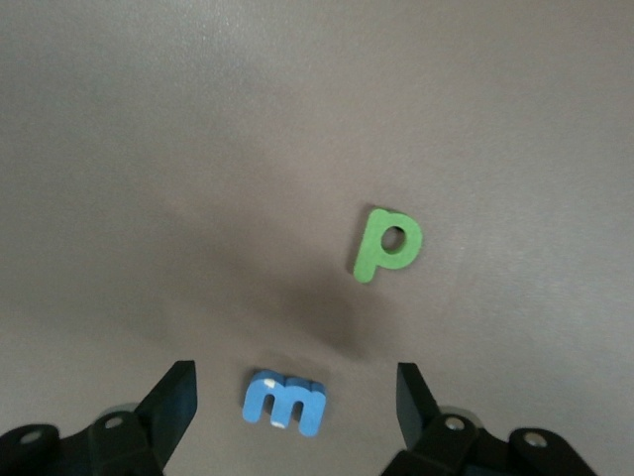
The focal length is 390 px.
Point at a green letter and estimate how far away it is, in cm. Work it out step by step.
Location: (372, 255)
Edge pixels: (362, 242), (415, 257)
Size in pixels = √((415 − 362)² + (257 − 242)²) = 55 px
Real size ≈ 2.3 cm
Depth = focal length × real size ÷ size in pixels = 390 × 2.3 ÷ 55 = 16.3 cm
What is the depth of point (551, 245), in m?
0.16
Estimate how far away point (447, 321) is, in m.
0.17
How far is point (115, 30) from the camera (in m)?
0.15
